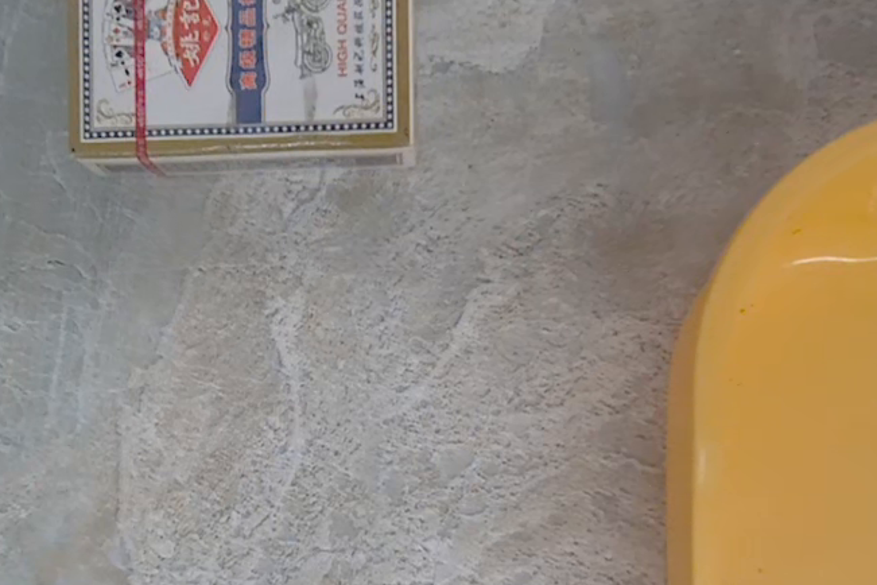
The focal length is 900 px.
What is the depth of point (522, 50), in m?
0.237
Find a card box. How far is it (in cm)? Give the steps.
Location: (241, 28)
Edges: (71, 42), (410, 30)
Span in the image = sqrt((410 - 71)**2 + (42 - 30)**2) = 339 px
Actual span ~ 8.5 cm
Distance from the camera = focal length * actual span / span in the image = 900 * 8.5 / 339 = 22.6 cm
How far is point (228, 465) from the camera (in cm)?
24.3
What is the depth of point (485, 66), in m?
0.238
